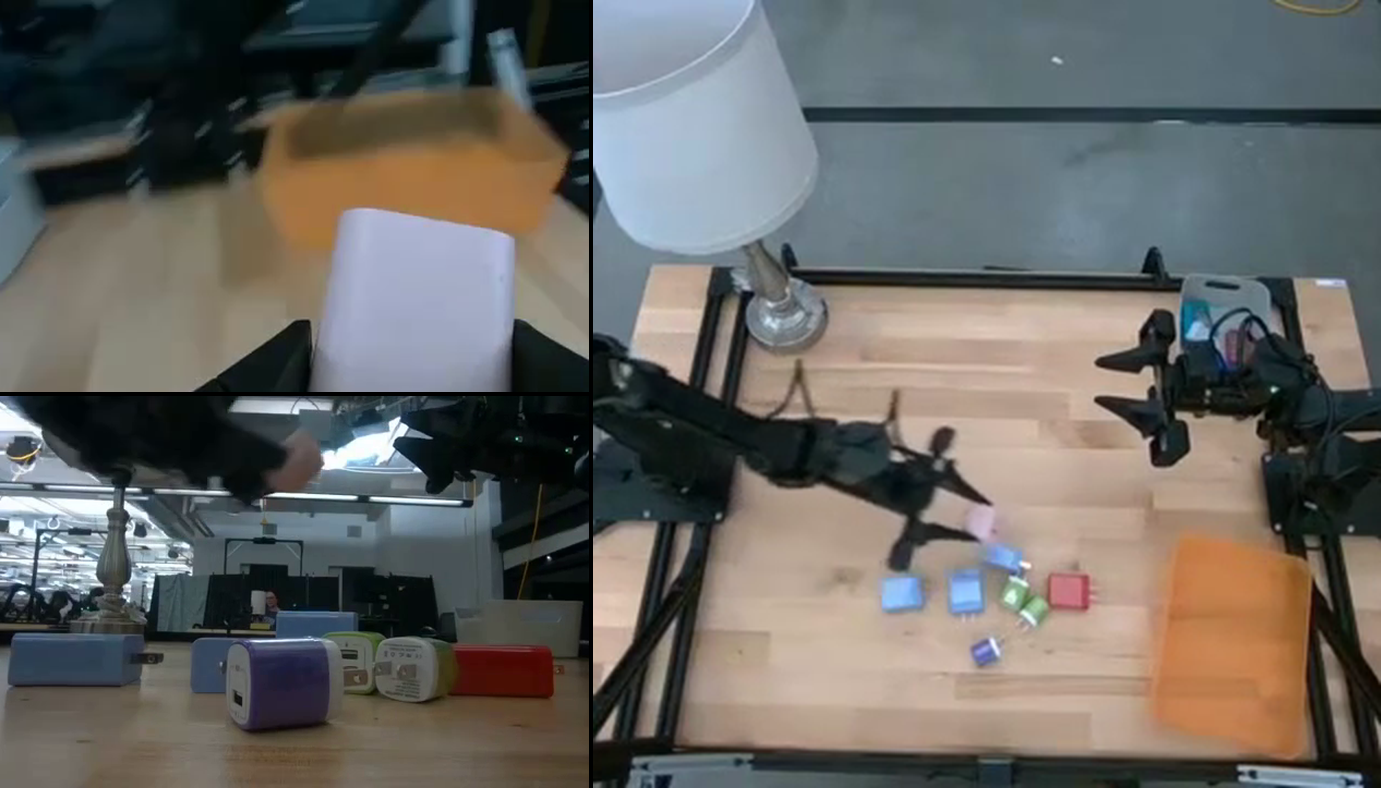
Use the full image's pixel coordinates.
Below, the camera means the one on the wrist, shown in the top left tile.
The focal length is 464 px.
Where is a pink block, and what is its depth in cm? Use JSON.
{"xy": [419, 328], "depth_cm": 9.4}
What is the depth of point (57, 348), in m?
0.334
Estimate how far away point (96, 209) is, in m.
0.491
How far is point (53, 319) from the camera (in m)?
0.359
